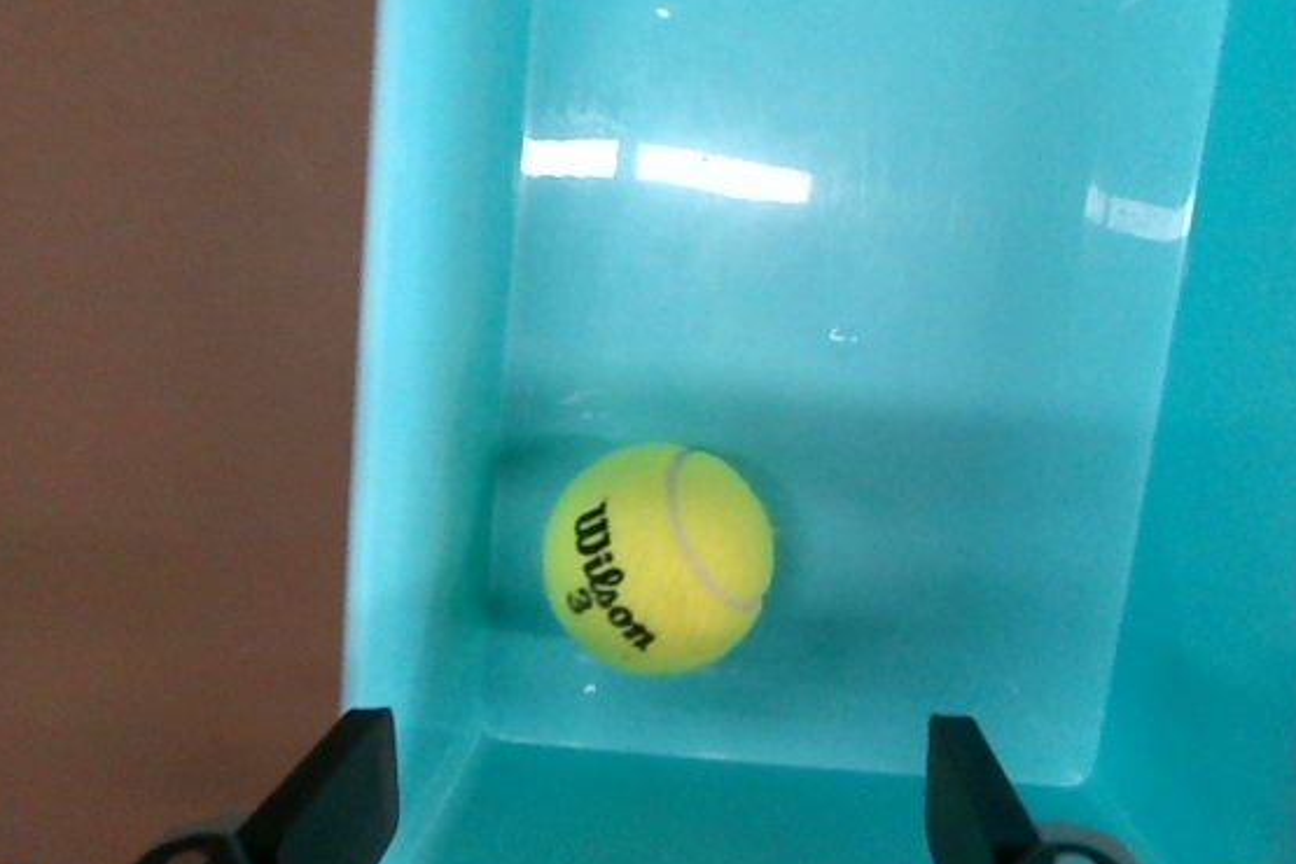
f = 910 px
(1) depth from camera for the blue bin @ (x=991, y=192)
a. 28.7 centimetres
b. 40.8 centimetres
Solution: a. 28.7 centimetres
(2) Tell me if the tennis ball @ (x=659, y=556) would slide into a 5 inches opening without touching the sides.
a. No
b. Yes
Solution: b. Yes
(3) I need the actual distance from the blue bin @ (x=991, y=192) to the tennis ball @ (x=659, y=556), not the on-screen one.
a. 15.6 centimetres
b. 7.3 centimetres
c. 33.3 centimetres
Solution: a. 15.6 centimetres
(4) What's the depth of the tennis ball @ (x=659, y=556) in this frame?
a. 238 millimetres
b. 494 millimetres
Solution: a. 238 millimetres
